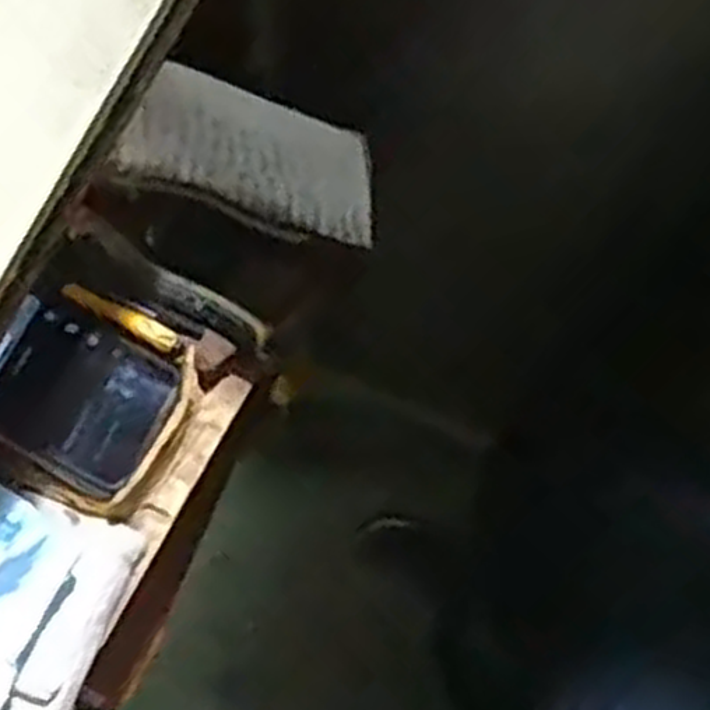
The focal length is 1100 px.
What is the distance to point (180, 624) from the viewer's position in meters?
1.116

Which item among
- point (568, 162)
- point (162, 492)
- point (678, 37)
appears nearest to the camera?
point (162, 492)

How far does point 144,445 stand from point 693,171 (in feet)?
1.262

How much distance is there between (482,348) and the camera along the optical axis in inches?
33.77

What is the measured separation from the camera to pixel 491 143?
790 mm

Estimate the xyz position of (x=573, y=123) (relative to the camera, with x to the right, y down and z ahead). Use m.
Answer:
(0.138, -0.146, 0.749)

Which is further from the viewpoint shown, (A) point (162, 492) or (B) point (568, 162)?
(B) point (568, 162)

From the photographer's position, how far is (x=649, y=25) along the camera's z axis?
2.233ft

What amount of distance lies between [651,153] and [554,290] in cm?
12.3

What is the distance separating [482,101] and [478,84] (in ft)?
0.038

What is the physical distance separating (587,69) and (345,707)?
27.45 inches

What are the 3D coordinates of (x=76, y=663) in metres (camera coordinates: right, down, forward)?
(-0.140, 0.155, 0.529)

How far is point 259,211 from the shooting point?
2.098ft

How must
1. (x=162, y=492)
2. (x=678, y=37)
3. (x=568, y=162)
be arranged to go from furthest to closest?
(x=568, y=162) → (x=678, y=37) → (x=162, y=492)

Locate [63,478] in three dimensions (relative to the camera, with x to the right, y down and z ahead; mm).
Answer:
(-153, 64, 561)

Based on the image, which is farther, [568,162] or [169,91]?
[568,162]

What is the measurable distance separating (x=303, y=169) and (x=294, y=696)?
0.695 meters

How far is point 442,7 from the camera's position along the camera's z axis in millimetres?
758

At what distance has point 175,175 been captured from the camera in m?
0.642

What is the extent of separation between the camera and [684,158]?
718mm

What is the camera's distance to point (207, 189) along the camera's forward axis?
636 mm

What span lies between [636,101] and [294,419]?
0.538 meters
